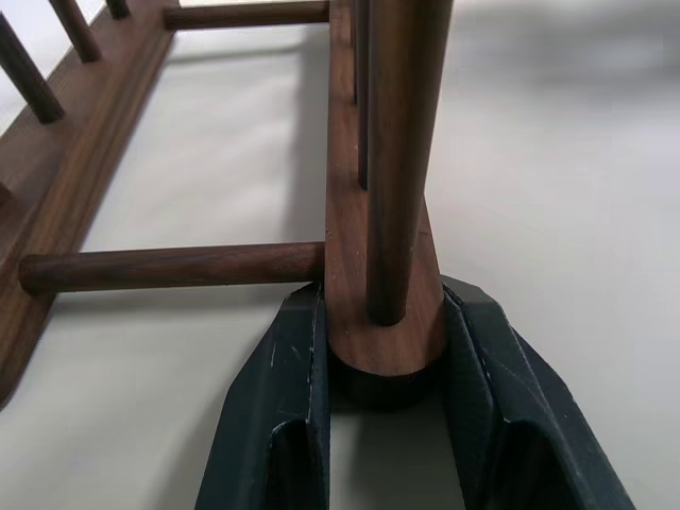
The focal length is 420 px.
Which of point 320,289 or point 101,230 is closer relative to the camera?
point 320,289

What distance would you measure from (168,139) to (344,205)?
0.094 metres

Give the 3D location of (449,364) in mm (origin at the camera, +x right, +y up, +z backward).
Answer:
(20, -20, -77)

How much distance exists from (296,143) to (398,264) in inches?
3.61

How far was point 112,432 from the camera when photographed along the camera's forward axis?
86 millimetres

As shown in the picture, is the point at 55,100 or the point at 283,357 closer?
the point at 283,357

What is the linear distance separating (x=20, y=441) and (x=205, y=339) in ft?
0.137

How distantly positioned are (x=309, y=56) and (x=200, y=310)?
137mm

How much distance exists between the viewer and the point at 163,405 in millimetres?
89

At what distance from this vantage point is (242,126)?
15.9cm

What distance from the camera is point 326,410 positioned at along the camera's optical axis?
0.236 feet

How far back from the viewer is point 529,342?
0.092 metres

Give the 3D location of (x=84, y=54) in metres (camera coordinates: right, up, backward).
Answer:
(-0.091, 0.072, -0.148)

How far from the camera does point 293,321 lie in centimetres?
7.5

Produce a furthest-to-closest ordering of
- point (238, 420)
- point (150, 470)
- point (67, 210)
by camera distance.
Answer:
point (67, 210) → point (150, 470) → point (238, 420)

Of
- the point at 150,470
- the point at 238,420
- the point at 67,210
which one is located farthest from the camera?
the point at 67,210

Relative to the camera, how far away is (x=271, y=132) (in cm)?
15.5

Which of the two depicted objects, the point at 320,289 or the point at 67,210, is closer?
the point at 320,289

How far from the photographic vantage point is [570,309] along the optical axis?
3.83 inches

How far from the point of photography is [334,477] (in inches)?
3.14

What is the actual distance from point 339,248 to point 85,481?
0.069 meters

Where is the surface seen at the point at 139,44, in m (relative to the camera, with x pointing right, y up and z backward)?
(-0.080, 0.085, -0.166)
